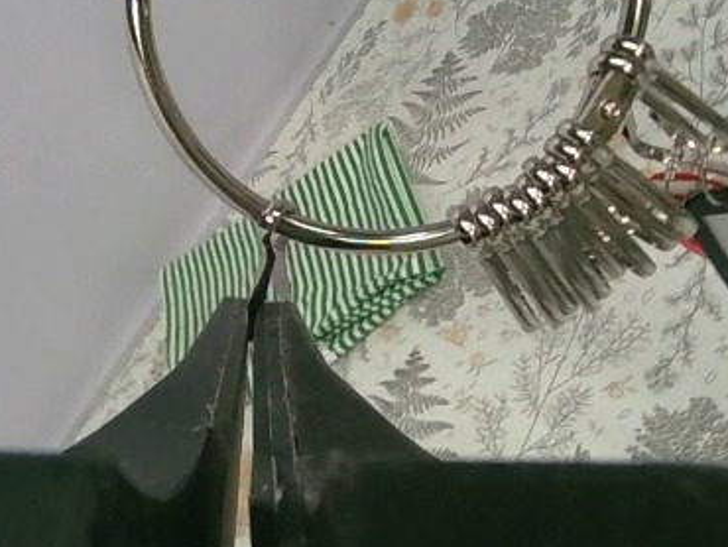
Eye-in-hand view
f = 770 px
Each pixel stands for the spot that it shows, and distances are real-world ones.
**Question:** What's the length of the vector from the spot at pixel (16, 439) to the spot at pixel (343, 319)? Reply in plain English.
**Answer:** About 402 mm, straight-line.

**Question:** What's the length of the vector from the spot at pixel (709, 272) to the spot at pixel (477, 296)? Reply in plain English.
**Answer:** About 153 mm, straight-line.

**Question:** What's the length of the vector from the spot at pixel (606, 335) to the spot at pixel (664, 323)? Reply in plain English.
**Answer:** About 34 mm, straight-line.

